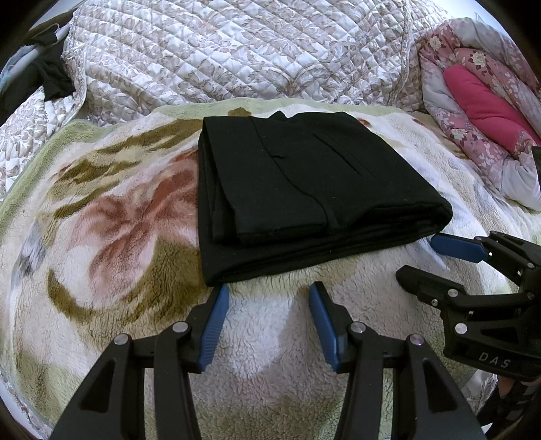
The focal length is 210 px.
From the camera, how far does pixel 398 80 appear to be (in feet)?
1.077

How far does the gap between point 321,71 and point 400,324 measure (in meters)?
0.448

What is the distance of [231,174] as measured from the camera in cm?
14.8

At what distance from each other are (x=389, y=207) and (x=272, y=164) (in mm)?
94

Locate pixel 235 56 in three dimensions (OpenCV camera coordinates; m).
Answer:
(-0.061, -0.342, 0.294)

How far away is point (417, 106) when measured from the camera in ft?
1.277

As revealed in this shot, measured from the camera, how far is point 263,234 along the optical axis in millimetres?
105

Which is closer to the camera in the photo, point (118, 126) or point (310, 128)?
point (310, 128)

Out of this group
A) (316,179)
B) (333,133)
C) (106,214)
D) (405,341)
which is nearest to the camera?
(405,341)

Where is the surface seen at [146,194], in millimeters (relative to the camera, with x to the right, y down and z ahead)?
(-125, -40, 188)

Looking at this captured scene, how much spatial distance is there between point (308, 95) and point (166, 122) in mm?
295

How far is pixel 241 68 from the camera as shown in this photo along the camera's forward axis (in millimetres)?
310

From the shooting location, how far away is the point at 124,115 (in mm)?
323

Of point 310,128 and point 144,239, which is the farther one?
point 310,128

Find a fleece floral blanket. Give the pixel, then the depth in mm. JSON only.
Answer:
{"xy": [101, 220], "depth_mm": 164}

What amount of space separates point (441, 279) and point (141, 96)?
0.520 meters

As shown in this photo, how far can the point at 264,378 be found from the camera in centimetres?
8.9

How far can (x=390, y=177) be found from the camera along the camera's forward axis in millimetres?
157

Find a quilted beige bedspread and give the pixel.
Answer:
(236, 50)

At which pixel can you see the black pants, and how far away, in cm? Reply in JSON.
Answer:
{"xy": [304, 189], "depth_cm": 13.5}
